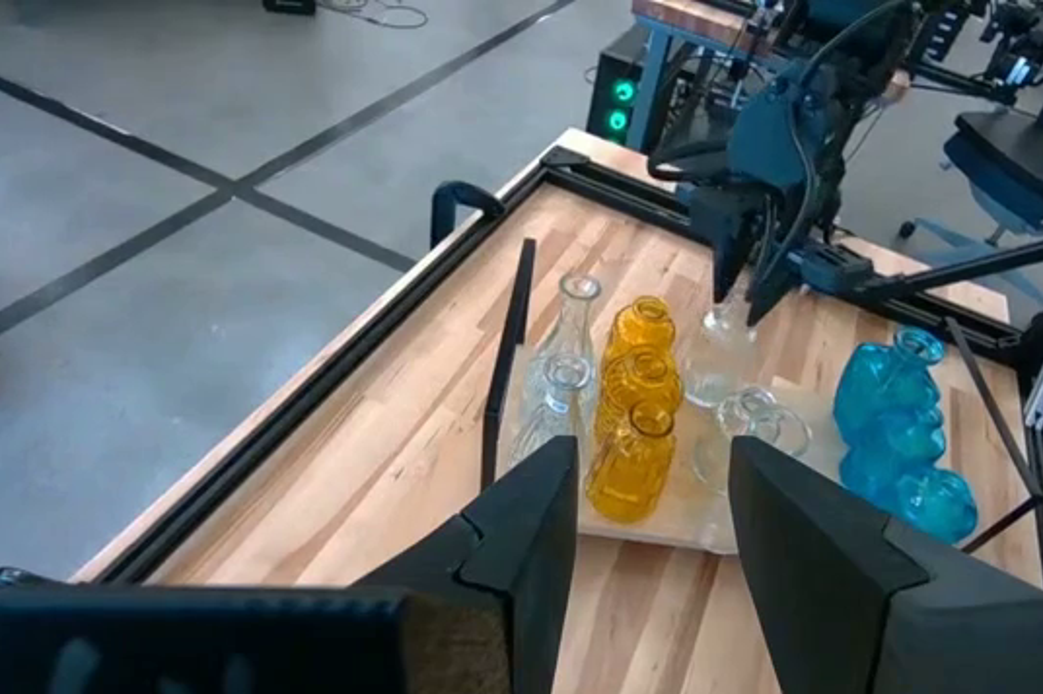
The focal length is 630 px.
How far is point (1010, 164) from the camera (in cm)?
227.9
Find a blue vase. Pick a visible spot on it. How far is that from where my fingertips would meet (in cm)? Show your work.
Where the fingertips would meet: pixel (663, 465), depth ≈ 11.0 cm
Blue vase: pixel (888, 381), depth ≈ 59.1 cm
Ahead = object depth - fingertip depth = 59.1 - 11.0 = 48.1 cm
Right of the fingertips ≈ 25.6 cm
Down from the fingertips ≈ 0.6 cm
Total distance = sqrt(ahead^2 + right^2 + down^2) = sqrt(48.1^2 + 25.6^2 + 0.6^2) = 54.5 cm
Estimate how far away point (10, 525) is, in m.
1.277
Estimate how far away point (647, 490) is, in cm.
52.4
